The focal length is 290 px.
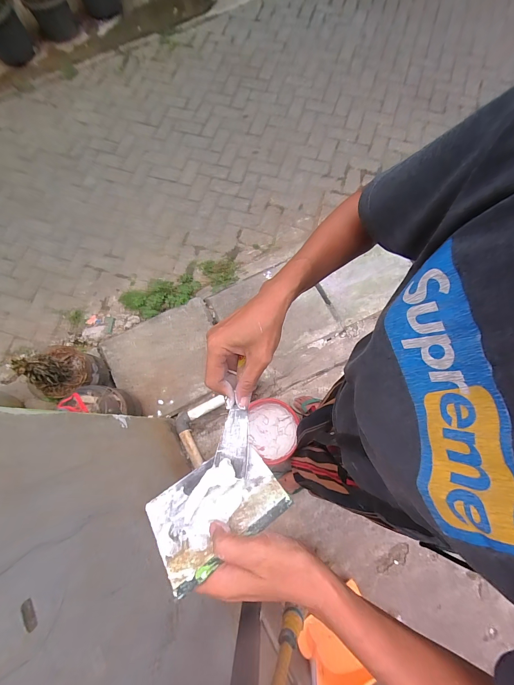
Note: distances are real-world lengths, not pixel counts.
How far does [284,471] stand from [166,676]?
0.72 metres

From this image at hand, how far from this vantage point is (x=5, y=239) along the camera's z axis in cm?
167.5

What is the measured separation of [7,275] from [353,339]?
1.91 metres

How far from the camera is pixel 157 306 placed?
1.47m

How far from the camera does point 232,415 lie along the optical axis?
31.8 centimetres

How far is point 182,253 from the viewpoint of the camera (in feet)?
5.41

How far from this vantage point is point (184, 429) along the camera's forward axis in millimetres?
1218

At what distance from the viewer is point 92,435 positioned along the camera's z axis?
0.71 meters

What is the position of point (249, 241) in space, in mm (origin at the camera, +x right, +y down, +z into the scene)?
(-43, -576, 1668)

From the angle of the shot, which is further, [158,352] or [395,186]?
[158,352]

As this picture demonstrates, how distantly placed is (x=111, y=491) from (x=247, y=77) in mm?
2356

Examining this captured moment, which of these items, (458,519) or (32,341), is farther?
(32,341)

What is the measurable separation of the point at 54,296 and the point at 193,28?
6.149 feet

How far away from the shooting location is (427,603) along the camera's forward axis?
103.8 centimetres

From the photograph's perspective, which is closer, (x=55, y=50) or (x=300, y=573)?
(x=300, y=573)

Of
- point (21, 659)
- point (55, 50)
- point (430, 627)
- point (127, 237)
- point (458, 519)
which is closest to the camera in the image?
point (458, 519)

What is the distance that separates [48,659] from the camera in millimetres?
356

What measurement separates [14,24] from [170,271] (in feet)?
5.81

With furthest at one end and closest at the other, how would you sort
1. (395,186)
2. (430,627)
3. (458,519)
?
1. (430,627)
2. (395,186)
3. (458,519)

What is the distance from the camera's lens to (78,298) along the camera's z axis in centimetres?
160.3

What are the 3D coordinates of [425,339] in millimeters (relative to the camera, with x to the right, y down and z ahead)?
(138, -3, 241)

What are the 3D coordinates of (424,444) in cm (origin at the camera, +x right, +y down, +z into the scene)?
(13.8, 8.4, 24.1)

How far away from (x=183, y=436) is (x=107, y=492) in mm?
575
